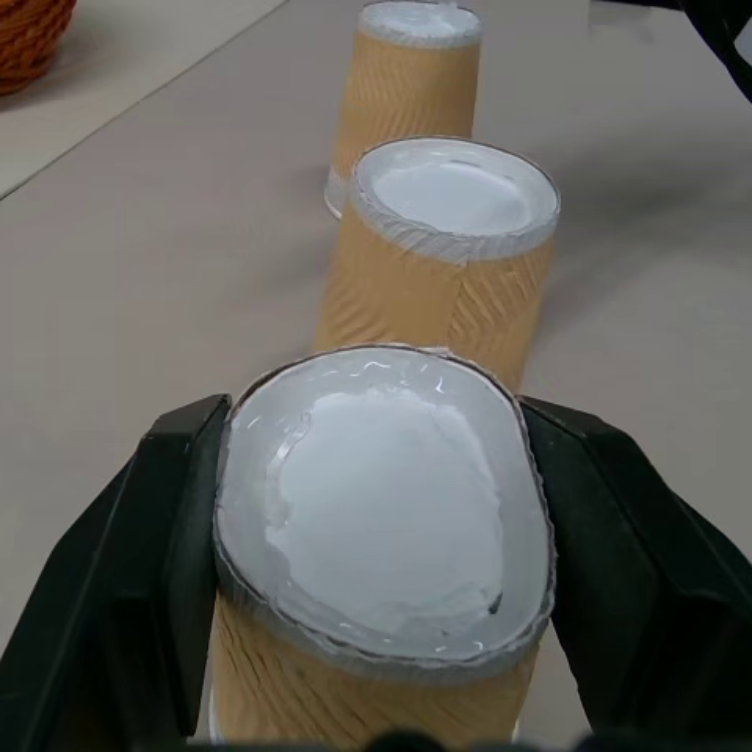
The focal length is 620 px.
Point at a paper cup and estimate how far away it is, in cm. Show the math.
Position in the image: (383, 533)
Endpoints: (216, 542), (551, 550)
Apparent span = sqrt((551 - 216)^2 + (550 - 542)^2) = 335 px
Physical span: about 4.2 cm
Distance from the camera = focal length * physical span / apparent span = 620 * 4.2 / 335 = 7.8 cm
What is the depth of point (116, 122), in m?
0.341
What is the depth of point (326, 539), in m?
0.076
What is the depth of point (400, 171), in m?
0.157
